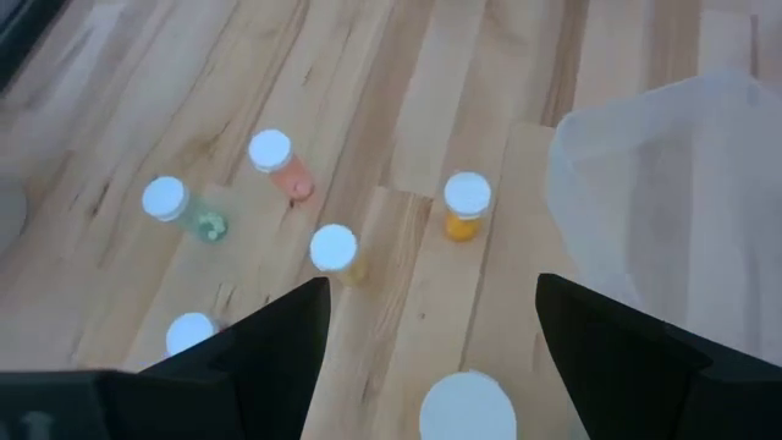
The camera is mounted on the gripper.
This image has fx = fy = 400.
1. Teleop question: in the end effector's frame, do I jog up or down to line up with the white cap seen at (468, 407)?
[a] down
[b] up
[a]
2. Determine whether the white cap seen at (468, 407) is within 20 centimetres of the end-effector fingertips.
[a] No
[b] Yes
[b]
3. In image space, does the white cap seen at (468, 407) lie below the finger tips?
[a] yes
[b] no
[a]
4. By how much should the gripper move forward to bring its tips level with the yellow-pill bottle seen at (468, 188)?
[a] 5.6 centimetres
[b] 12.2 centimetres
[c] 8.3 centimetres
[b]
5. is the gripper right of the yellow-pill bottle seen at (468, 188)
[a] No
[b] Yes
[a]
